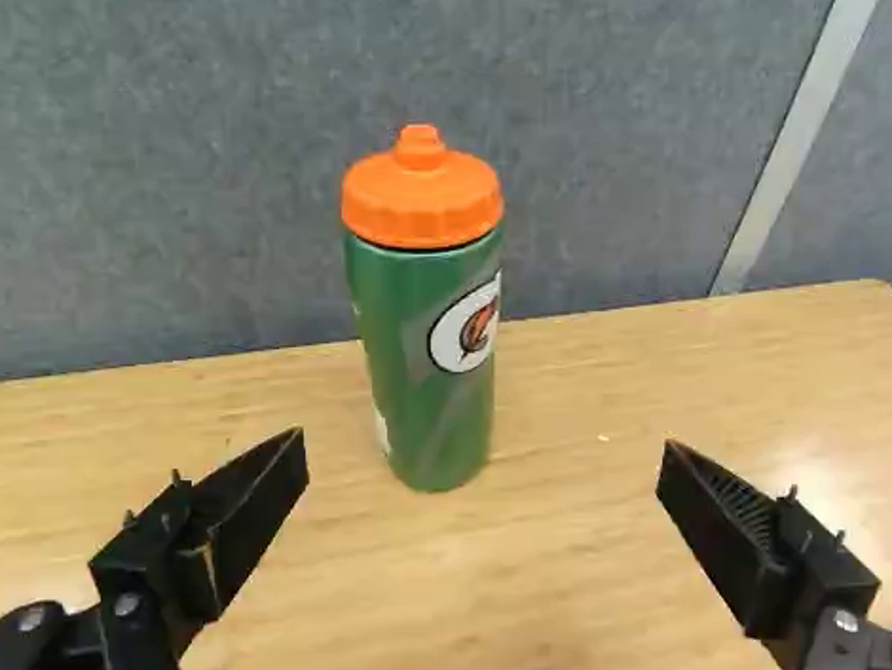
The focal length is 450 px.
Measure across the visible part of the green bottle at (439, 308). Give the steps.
Physical size ≈ 6.8 cm
Endpoints: (353, 308), (498, 308)
Size in the image = 498 − 353 = 145 px
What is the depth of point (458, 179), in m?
0.181
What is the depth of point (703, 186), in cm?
41.7
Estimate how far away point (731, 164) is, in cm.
40.8
